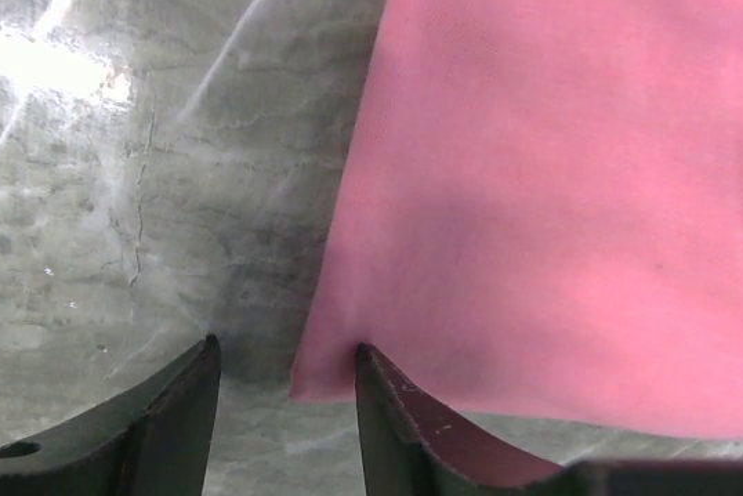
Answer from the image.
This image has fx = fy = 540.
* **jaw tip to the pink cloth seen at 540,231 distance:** 7 cm
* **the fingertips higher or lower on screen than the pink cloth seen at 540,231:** lower
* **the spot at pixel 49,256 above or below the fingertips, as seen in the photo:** above
